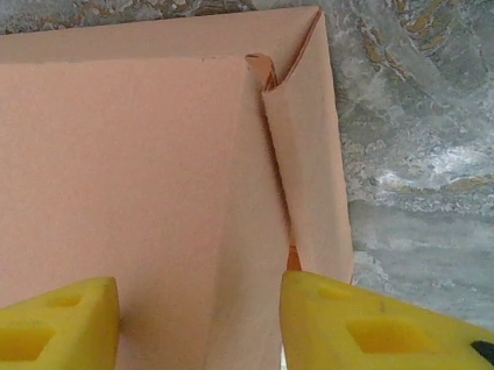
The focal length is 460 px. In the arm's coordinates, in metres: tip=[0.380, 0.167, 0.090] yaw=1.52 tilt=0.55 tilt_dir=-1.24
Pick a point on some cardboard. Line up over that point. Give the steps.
Cardboard: at (49, 161)
Spot straight below the gripper: (200, 295)
Gap right in the image: about -0.050 m
Gap up in the image: about 0.009 m
Image right, in the arm's axes = (cos(yaw), sin(yaw)) = (cos(1.52), sin(1.52)) = (0.051, 0.999)
Image up, in the arm's axes = (-sin(yaw), cos(yaw)) = (-0.999, 0.051)
Move = gap right * image right + gap up * image up = -0.050 * (0.051, 0.999) + 0.009 * (-0.999, 0.051) = (-0.012, -0.049) m
Goal = tip + move = (0.380, 0.167) + (-0.012, -0.049) = (0.368, 0.118) m
Length of the move = sqrt((-0.012)^2 + (-0.049)^2) = 0.050 m
Lined up to begin with (within 0.02 m)? 0.050 >= 0.02, so no
